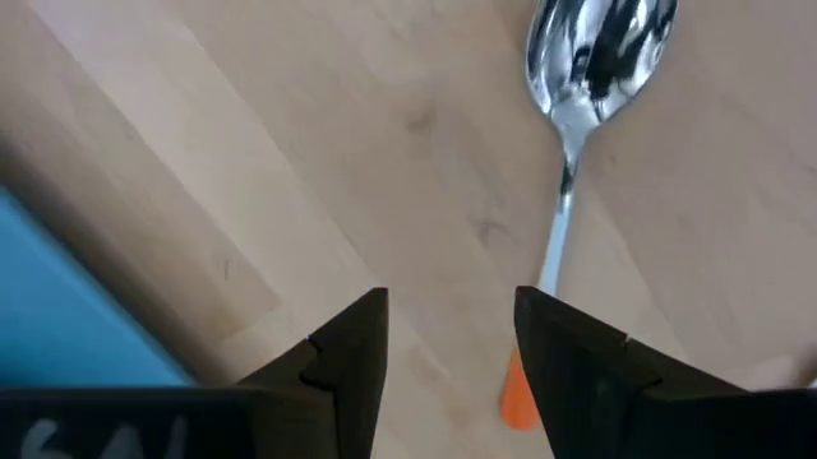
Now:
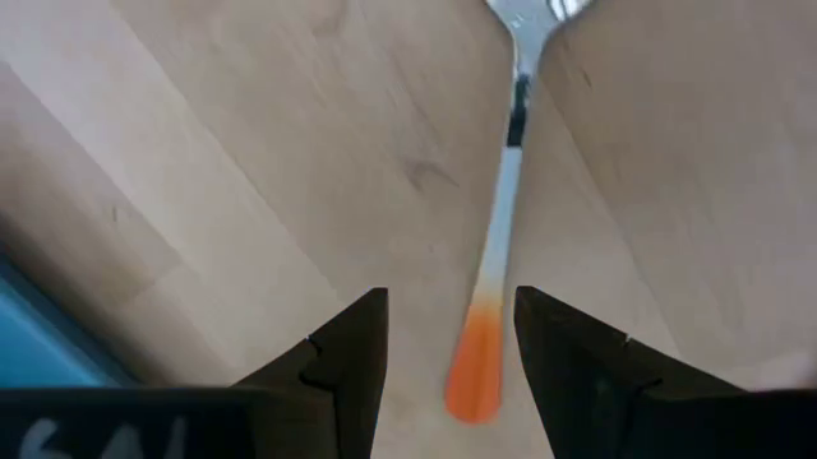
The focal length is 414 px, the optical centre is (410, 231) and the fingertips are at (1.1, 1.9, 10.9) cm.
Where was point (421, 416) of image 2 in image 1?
[479, 425]
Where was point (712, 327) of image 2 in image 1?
[717, 342]
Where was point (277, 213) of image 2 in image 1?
[368, 262]
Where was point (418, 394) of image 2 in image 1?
[478, 407]
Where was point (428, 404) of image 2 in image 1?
[486, 415]
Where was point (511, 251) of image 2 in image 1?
[558, 289]
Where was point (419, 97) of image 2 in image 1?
[487, 175]
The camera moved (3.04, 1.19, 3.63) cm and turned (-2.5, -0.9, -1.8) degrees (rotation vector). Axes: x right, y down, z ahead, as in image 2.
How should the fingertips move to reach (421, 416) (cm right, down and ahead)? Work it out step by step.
In image 1: (479, 425)
Lens distortion: small
Corrected for the turn = (479, 425) rotated by (2.5, 0.9, 1.8) degrees = (479, 406)
Parallax in x = 479 - 421 = 58 px
Pixels from centre = 479 - 410 = 69 px
Depth = (focal length * move right - pixels from centre * move ahead) / parallax = (414 * 3.04 - 69 * 3.63) / 58 = (1258.56 - 250.47) / 58 = 1008.09 / 58 = 17.4 cm
Right of the camera = (x - centre x) * depth / focal length = (421 - 410) * 17.4 / 414 = 0.5 cm
Down from the camera = (y - centre y) * depth / focal length = (416 - 231) * 17.4 / 414 = 7.8 cm
Offset = (right, down, depth) - fingertips = (0.5, 7.8, 17.4) - (1.1, 1.9, 10.9) = (-0.6, 5.9, 6.5) cm
Between the fingers? no
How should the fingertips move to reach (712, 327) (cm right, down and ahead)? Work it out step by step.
In image 1: (717, 342)
Lens distortion: small
Corrected for the turn = (717, 342) rotated by (2.5, 0.9, 1.8) degrees = (720, 334)
Parallax in x = 720 - 712 = 8 px, too small to triangulate
Depth: about 13.9 cm
Right of the camera: about 10.3 cm
Down from the camera: about 3.2 cm
Offset = (right, down, depth) - fingertips = (10.3, 3.2, 13.9) - (1.1, 1.9, 10.9) = (9.2, 1.3, 3.0) cm
Between the fingers? no
